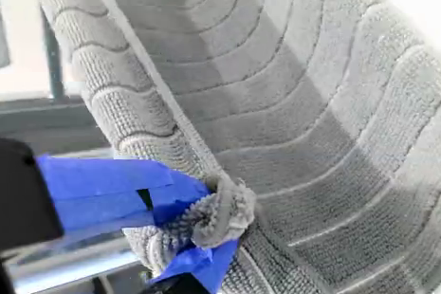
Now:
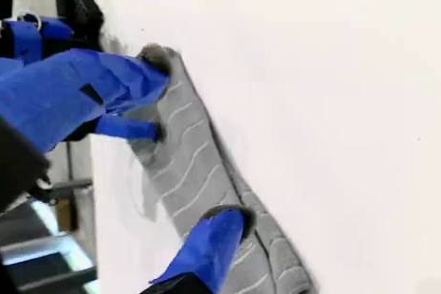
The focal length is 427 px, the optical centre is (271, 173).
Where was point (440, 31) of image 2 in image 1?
out of view
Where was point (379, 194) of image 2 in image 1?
out of view
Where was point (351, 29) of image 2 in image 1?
out of view
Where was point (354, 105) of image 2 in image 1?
out of view
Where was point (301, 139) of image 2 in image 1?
out of view
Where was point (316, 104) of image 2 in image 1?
out of view
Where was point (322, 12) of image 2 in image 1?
out of view
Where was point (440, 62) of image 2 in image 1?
out of view
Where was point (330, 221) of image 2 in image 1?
out of view
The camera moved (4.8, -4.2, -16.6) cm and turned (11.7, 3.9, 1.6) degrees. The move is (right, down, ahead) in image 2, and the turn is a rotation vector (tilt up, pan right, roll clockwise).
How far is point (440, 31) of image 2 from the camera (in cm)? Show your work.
Match in image 1: out of view, so can't triangulate
Depth ≈ 21.2 cm
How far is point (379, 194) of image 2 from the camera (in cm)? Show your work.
Match in image 1: out of view, so can't triangulate
Depth ≈ 25.4 cm
